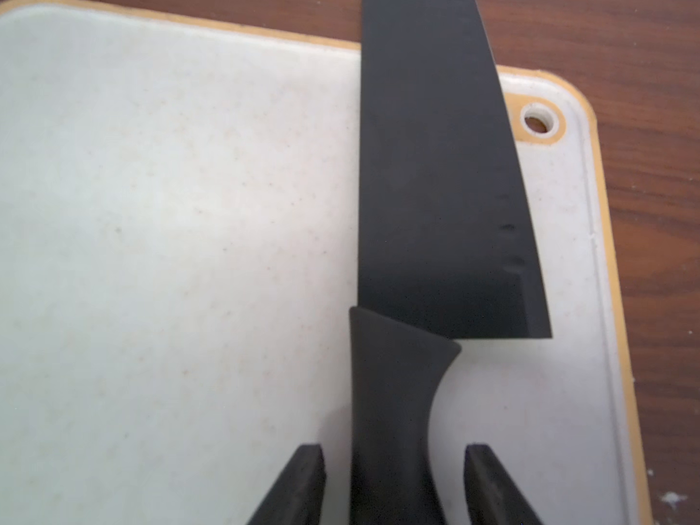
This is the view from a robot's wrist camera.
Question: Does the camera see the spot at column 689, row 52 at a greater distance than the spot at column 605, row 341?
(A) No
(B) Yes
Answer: (B)

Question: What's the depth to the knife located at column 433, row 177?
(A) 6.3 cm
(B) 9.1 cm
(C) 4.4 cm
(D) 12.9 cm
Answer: (D)

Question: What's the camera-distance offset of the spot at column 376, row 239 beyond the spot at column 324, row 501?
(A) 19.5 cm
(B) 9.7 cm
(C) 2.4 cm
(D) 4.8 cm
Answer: (C)

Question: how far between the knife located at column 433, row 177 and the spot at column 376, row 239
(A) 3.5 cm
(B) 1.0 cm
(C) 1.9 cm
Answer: (A)

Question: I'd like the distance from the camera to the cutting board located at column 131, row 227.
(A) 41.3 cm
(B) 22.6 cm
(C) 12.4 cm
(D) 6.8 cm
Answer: (C)

